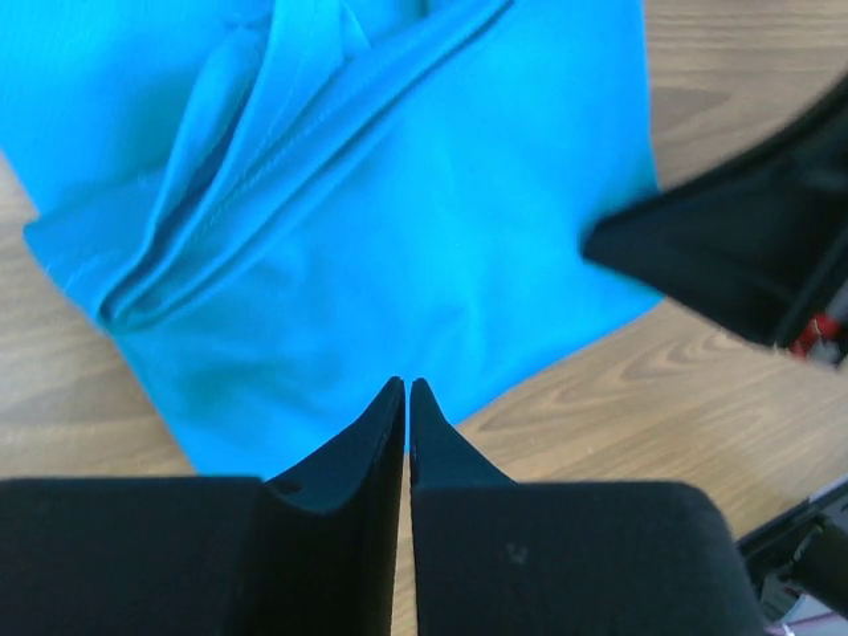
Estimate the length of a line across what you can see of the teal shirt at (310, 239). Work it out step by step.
Real size ≈ 20.0 cm
Opposite edges: (25, 239), (578, 239)
Apparent size = 578 - 25 = 553 px
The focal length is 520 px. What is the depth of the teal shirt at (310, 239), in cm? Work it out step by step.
Depth = focal length * real size / apparent size = 520 * 20.0 / 553 = 18.8 cm
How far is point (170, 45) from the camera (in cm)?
14.4
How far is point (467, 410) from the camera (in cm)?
23.6
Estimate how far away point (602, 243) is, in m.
0.223
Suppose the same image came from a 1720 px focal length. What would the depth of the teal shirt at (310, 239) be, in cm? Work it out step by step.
Depth = focal length * real size / apparent size = 1720 * 20.0 / 553 = 62.2 cm
